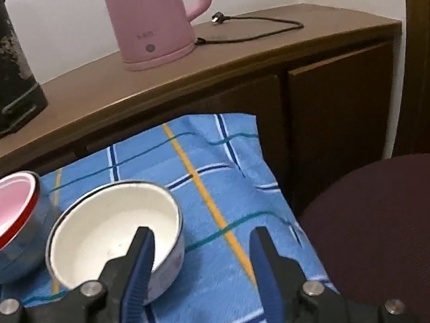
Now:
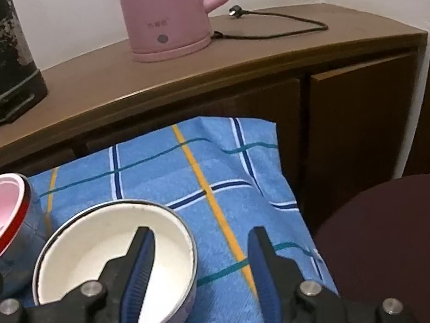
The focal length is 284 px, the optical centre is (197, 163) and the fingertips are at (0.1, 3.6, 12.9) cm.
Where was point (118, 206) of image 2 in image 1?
[117, 187]
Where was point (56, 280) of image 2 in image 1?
[65, 254]
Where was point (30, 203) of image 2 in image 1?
[40, 195]
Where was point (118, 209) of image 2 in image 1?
[117, 189]
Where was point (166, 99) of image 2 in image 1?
[156, 101]
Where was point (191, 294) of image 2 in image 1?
[178, 249]
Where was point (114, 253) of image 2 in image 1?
[115, 235]
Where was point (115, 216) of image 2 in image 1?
[114, 196]
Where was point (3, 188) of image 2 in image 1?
[15, 186]
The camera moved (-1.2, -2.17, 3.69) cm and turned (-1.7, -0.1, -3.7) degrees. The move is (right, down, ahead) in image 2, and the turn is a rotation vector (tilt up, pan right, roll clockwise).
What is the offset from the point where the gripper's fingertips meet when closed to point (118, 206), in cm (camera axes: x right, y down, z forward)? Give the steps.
In image 1: (117, 187)
Lens distortion: small
Corrected for the turn = (117, 187) rotated by (1.7, 0.1, 3.7) degrees = (117, 173)
Disparity in y = 173 - 206 = -33 px
Pixels from centre = 173 - 163 = 10 px
Depth = (focal length * move down - pixels from centre * move ahead) / disparity = (284 * (-2.17) - 10 * 3.69) / (-33) = (-616.28 - 36.9) / (-33) = -653.18 / (-33) = 19.8 cm
Right of the camera ≈ -5.7 cm
Down from the camera ≈ 3.1 cm
From the fingertips = (right, down, depth) - fingertips = (-5.7, 3.1, 19.8) - (0.1, 3.6, 12.9) = (-5.8, -0.5, 6.9) cm
Would closing now pinch that exact spot? no
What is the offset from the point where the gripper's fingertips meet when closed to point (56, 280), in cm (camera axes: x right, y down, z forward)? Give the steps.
In image 1: (65, 254)
Lens distortion: too large to triangulate
Estimated depth ≈ 15.9 cm
Right of the camera ≈ -9.3 cm
Down from the camera ≈ 7.7 cm
From the fingertips = (right, down, depth) - fingertips = (-9.3, 7.7, 15.9) - (0.1, 3.6, 12.9) = (-9.4, 4.1, 3.0) cm
Would closing now pinch that exact spot? no
